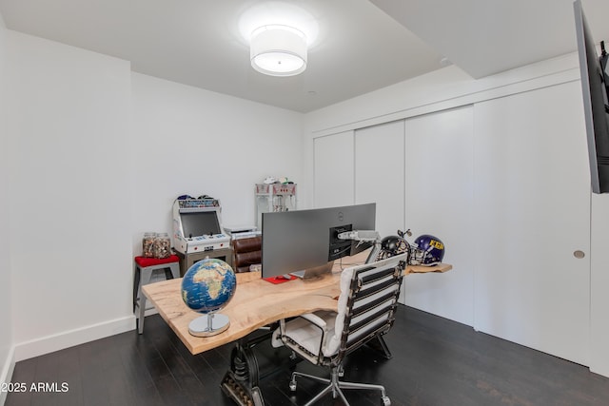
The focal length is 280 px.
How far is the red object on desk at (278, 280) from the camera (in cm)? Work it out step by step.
Edges: (266, 281), (296, 276)
Real size ≈ 22.3 cm
Size in pixels = sqrt((296 - 266)^2 + (281 - 276)^2) = 30 px
Depth = focal length * real size / size in pixels = 280 * 22.3 / 30 = 208.1 cm
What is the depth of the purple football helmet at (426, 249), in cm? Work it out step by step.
Edges: (412, 250), (445, 250)
Real size ≈ 28.5 cm
Size in pixels = 445 - 412 = 33 px
Depth = focal length * real size / size in pixels = 280 * 28.5 / 33 = 241.8 cm
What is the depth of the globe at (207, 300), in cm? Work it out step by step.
Edges: (208, 257), (208, 336)
Real size ≈ 37.0 cm
Size in pixels = 336 - 257 = 79 px
Depth = focal length * real size / size in pixels = 280 * 37.0 / 79 = 131.1 cm
